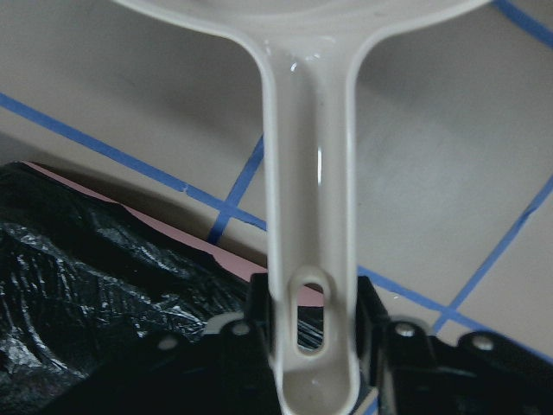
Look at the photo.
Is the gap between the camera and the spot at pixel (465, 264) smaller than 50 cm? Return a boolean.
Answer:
true
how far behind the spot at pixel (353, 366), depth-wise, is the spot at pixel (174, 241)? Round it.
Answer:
Around 17 cm, I think.
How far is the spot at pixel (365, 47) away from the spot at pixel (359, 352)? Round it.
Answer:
The distance is about 11 cm.
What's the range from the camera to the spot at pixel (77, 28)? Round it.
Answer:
Looks like 30 cm.
